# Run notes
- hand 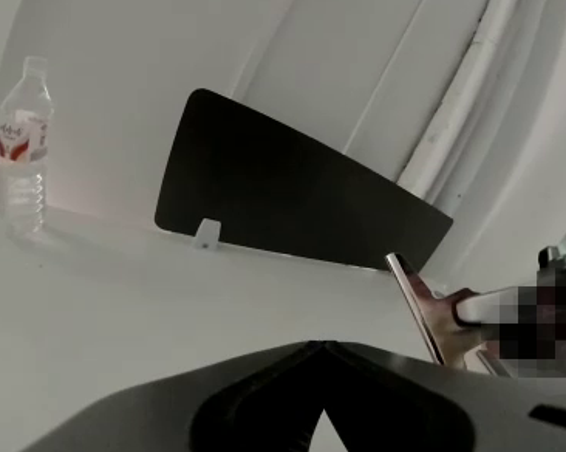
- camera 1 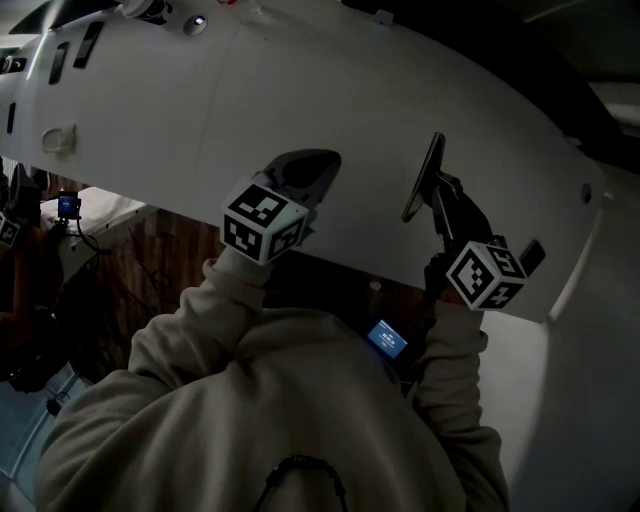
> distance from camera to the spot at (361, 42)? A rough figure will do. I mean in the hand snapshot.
Close to 22 inches.
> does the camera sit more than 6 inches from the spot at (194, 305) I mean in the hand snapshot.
Yes.
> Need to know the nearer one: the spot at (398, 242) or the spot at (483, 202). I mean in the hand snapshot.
The spot at (398, 242) is nearer.
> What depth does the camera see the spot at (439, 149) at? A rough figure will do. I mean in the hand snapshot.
Roughly 27 inches from the viewpoint.
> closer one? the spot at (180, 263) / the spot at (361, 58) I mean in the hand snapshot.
The spot at (180, 263) is nearer.
